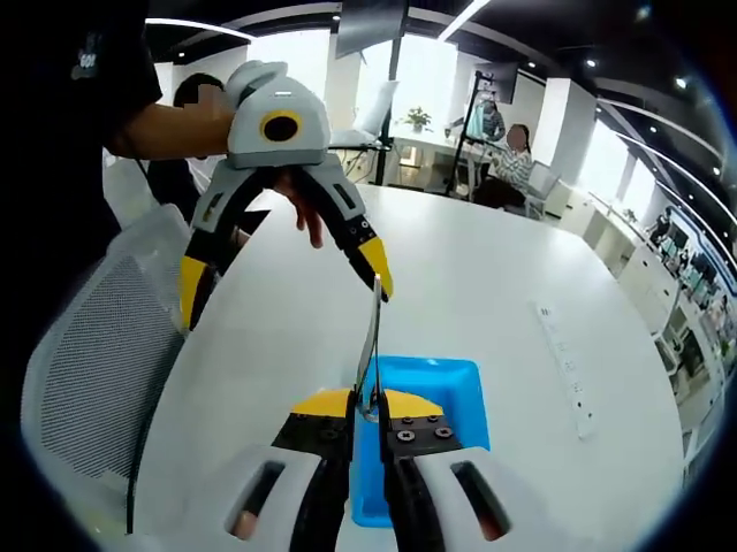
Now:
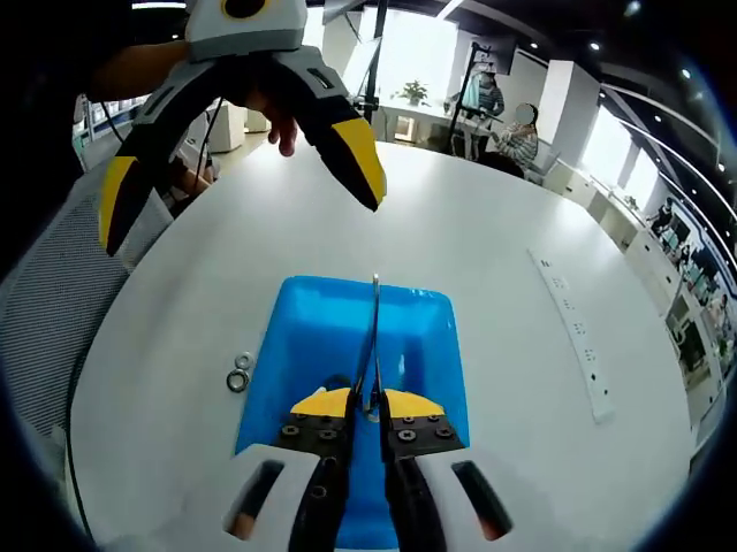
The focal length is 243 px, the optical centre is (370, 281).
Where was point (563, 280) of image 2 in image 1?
[559, 324]
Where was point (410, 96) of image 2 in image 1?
[414, 122]
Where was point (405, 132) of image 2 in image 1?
[409, 157]
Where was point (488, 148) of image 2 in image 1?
[489, 173]
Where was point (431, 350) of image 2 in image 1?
[461, 398]
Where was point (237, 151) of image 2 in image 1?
hidden
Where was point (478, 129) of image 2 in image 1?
[482, 157]
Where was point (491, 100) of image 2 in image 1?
[492, 125]
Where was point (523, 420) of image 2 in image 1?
[523, 440]
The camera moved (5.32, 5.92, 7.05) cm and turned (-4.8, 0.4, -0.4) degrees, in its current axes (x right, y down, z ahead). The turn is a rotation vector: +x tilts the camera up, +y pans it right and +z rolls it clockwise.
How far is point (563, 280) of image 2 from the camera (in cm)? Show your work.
Same point in image 1: (559, 324)
Lens distortion: too large to triangulate
Depth by eye ≈ 30.3 cm
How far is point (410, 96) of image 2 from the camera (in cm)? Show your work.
Same point in image 1: (414, 122)
Lens distortion: too large to triangulate
Depth by eye ≈ 227.2 cm
